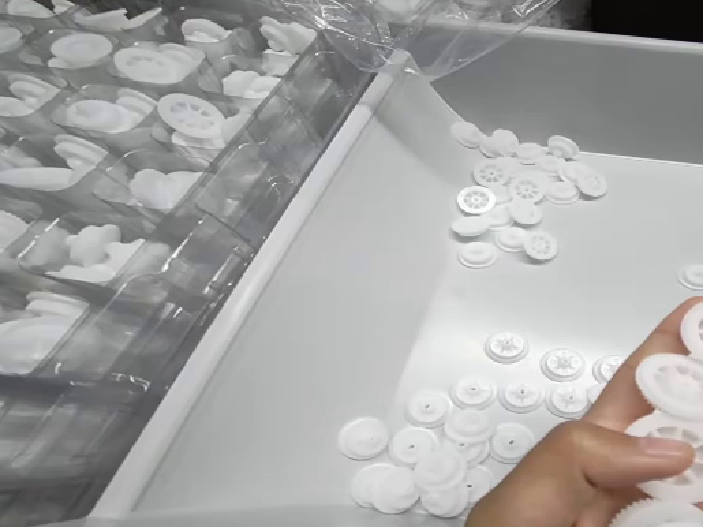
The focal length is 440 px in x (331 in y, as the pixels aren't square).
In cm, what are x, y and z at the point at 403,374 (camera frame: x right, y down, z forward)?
(2.9, 8.5, 25.4)

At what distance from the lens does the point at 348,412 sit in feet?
0.778

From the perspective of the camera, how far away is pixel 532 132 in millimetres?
348

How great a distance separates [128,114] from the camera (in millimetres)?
289

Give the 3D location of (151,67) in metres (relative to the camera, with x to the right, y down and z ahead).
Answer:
(-0.093, -0.133, 0.301)

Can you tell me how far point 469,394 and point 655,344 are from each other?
0.468 feet

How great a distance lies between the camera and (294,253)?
24.9cm

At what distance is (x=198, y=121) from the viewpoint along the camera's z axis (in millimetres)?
275

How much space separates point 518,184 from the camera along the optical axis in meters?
0.323

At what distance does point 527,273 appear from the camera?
28.2cm

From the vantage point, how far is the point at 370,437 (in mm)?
231

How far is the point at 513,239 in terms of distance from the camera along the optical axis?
29.6 centimetres

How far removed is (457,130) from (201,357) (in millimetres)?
277

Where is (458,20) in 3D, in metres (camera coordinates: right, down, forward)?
(0.075, -0.217, 0.318)
